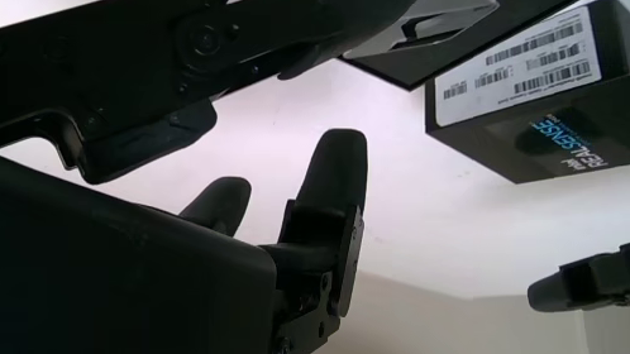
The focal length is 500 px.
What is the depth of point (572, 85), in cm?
20.4
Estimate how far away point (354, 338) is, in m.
0.973
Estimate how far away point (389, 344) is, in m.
0.989
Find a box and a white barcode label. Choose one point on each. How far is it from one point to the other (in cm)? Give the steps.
Box: at (540, 106), depth ≈ 21.9 cm
White barcode label: at (552, 58), depth ≈ 21.4 cm
Offset in the image plane ≈ 2.1 cm
Depth offset = 21.9 − 21.4 = 0.5 cm
Straight-line distance = √(offset in the image plane² + depth offset²) = √(2.1² + 0.5²) = 2.2 cm
